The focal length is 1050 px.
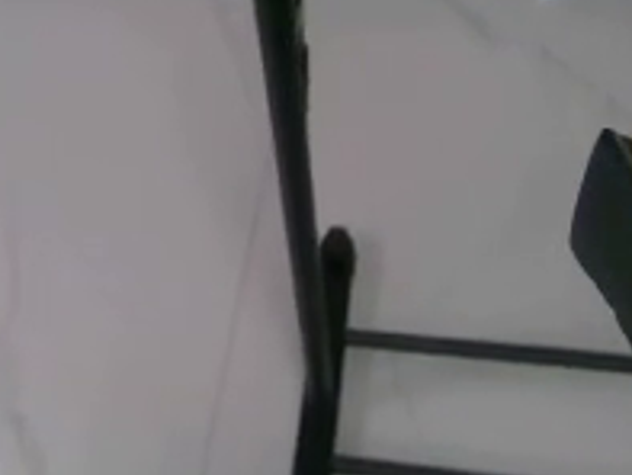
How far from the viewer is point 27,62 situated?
1.239 meters

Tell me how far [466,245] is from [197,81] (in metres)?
0.365

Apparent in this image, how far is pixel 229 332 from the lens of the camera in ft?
3.561

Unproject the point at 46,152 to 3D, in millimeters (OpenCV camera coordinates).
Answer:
(-316, -100, 1183)

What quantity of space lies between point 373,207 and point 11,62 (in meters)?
0.474

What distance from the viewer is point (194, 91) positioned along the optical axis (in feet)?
4.056

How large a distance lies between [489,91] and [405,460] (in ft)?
1.434

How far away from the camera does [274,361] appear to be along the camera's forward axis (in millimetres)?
1076

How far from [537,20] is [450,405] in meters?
0.475

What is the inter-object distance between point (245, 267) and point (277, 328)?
0.078 meters

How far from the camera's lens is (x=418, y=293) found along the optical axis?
44.84 inches

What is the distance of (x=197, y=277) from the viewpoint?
111.2 centimetres

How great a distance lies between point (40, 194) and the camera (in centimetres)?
115.6

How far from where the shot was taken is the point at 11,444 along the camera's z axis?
103.2 centimetres

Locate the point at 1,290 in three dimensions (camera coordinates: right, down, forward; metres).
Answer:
(-0.346, 0.059, 1.106)

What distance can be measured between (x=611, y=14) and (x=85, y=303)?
684 mm

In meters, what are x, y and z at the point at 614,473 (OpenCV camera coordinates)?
(0.268, 0.218, 1.051)

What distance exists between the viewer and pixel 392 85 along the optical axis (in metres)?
1.245
